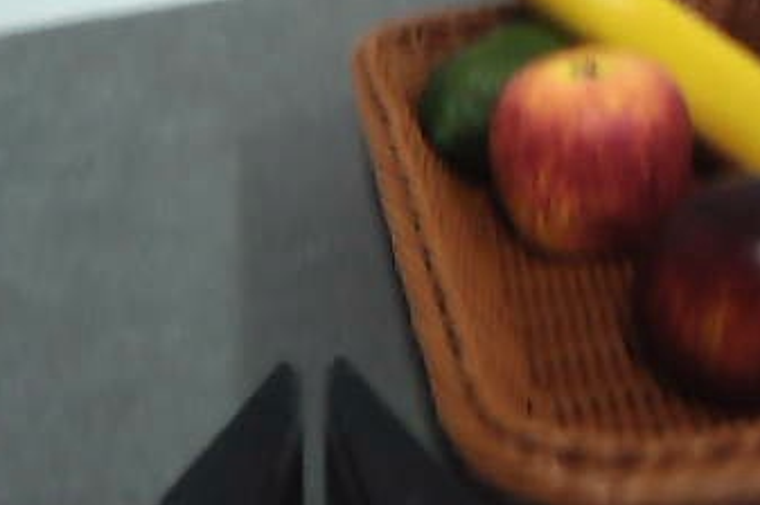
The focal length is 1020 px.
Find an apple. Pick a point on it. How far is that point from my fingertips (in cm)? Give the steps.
Where the fingertips would meet: pixel (322, 391), depth ~ 12.3 cm
Apple: pixel (591, 134), depth ~ 33.2 cm
Forward = object depth - fingertip depth = 33.2 - 12.3 = 20.9 cm
Right of the fingertips ~ 8.9 cm
Down from the fingertips ~ -3.3 cm
Straight-line distance = sqrt(forward**2 + right**2 + down**2) = sqrt(20.9**2 + 8.9**2 + (-3.3)**2) = 23.0 cm
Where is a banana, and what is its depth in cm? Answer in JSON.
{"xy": [752, 111], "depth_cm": 36.6}
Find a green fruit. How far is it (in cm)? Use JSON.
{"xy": [456, 109], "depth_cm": 40.0}
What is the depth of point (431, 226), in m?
0.305
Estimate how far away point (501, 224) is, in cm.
38.9
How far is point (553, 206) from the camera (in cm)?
34.4
